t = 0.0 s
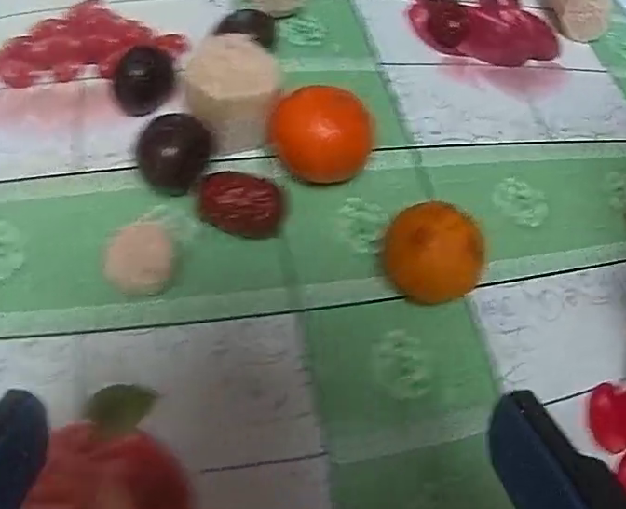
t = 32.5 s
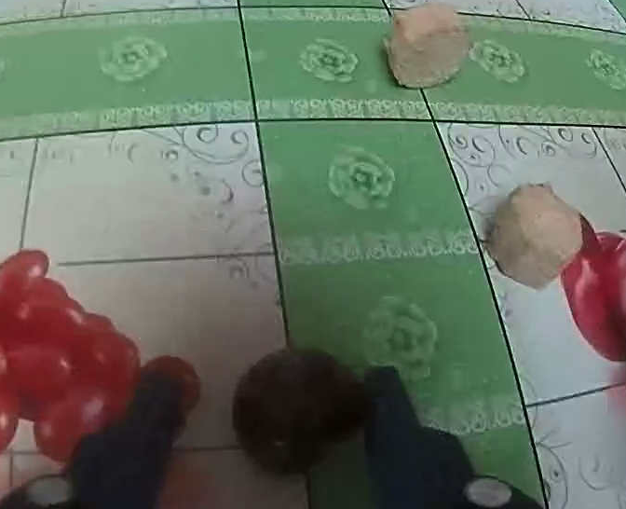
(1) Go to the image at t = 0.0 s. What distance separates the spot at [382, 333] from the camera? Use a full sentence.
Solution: From where the picture was taken, the spot at [382, 333] is about 178 millimetres away.
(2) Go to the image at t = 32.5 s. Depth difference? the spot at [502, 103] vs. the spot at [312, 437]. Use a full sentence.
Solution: Compared with the spot at [312, 437], the spot at [502, 103] is farther from the lens by 79 millimetres.
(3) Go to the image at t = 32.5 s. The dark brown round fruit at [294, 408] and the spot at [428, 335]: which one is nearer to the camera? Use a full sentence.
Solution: Checking the dark brown round fruit at [294, 408] against the spot at [428, 335], the one with less depth is the dark brown round fruit at [294, 408].
